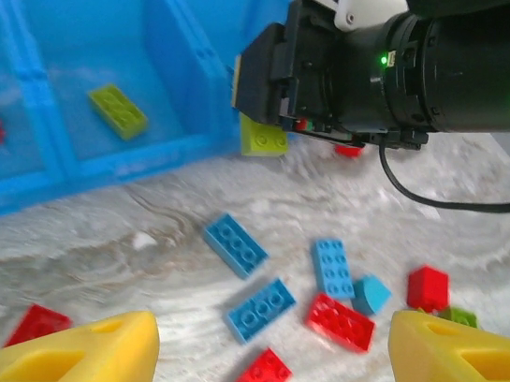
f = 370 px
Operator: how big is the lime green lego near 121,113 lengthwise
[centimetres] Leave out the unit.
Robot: 6.8
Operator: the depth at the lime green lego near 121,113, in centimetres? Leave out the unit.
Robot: 40.2
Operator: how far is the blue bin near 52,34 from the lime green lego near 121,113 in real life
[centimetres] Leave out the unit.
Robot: 13.9
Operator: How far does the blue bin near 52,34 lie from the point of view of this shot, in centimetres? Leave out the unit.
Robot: 42.8
